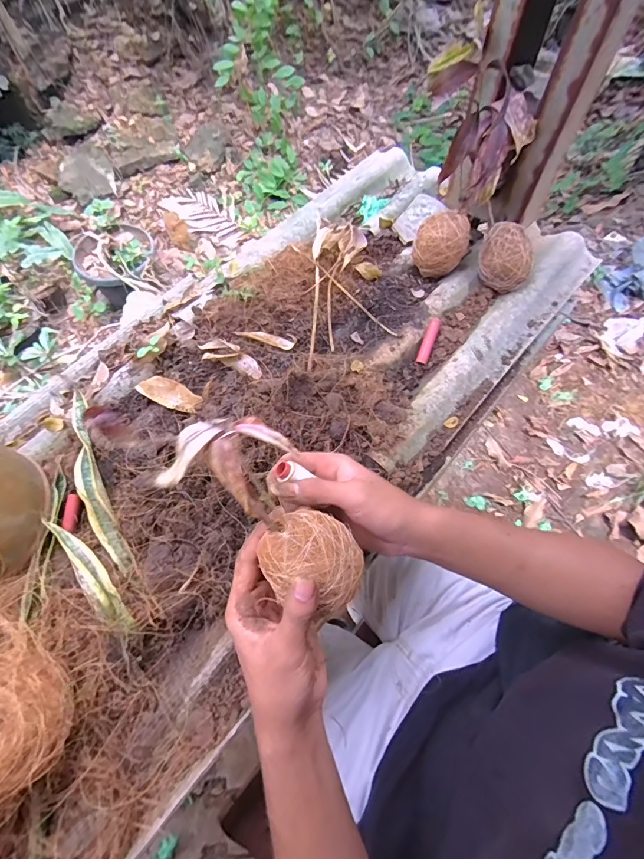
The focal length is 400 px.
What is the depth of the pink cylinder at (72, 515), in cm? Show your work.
Opposite edges: (76, 493), (67, 531)
Real span ≈ 3.8 cm
Span in pixels = √((76 − 67)² + (531 − 493)²) = 39 px
Distance from the camera = focal length × real span ÷ span in pixels = 400 × 3.8 ÷ 39 = 39.0 cm
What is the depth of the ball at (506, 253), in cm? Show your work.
Opposite edges: (504, 221), (504, 294)
Real span ≈ 8.7 cm
Span in pixels = 294 − 221 = 73 px
Distance from the camera = focal length × real span ÷ span in pixels = 400 × 8.7 ÷ 73 = 47.7 cm
